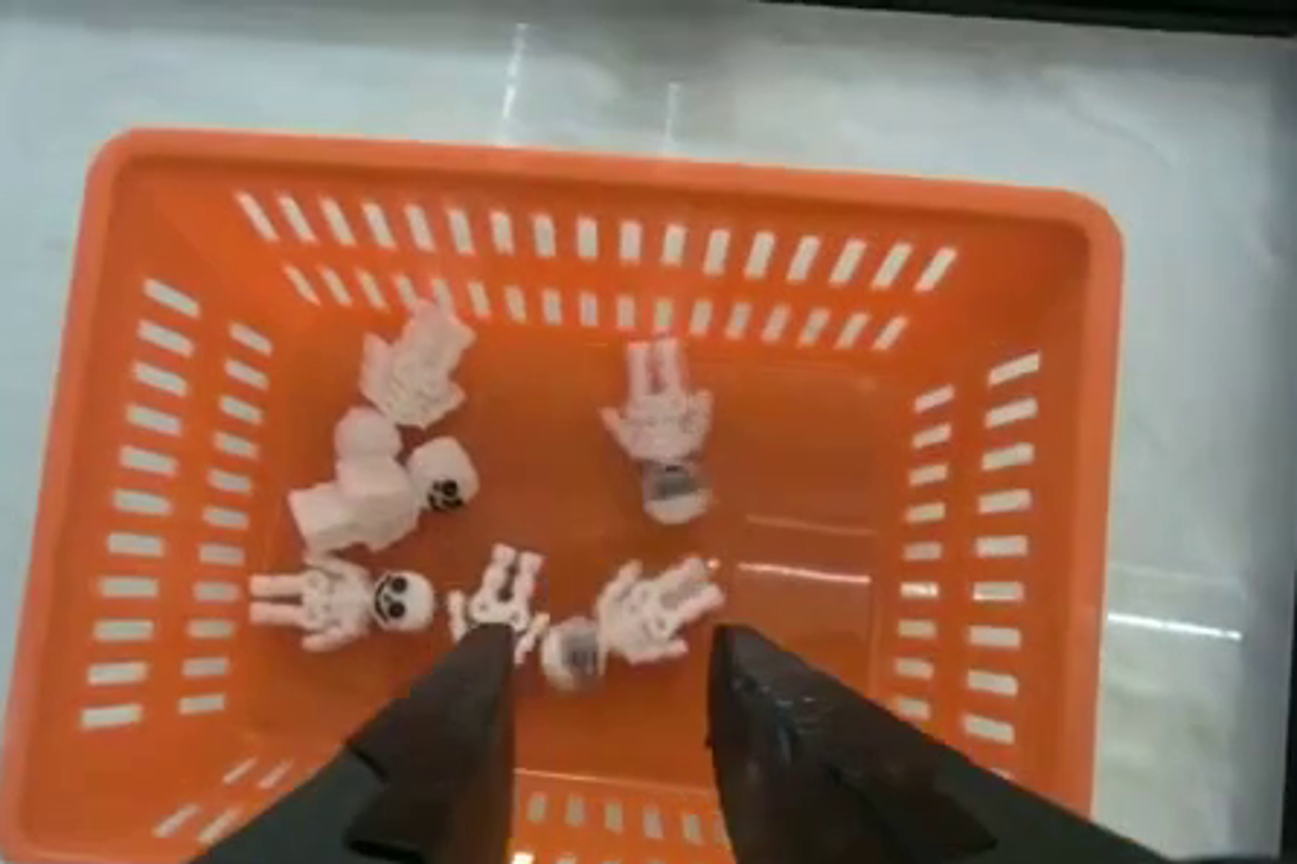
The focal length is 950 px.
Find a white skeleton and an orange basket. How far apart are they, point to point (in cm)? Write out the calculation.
White skeleton: pixel (338, 600), depth ≈ 18.0 cm
Orange basket: pixel (888, 306), depth ≈ 16.2 cm
Offset across the image ≈ 11.1 cm
Depth offset = 18.0 - 16.2 = 1.8 cm
Straight-line distance = √(offset across the image² + depth offset²) = √(11.1² + 1.8²) = 11.2 cm
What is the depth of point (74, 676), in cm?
14.3
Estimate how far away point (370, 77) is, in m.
0.202
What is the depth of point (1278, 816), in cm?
17.7
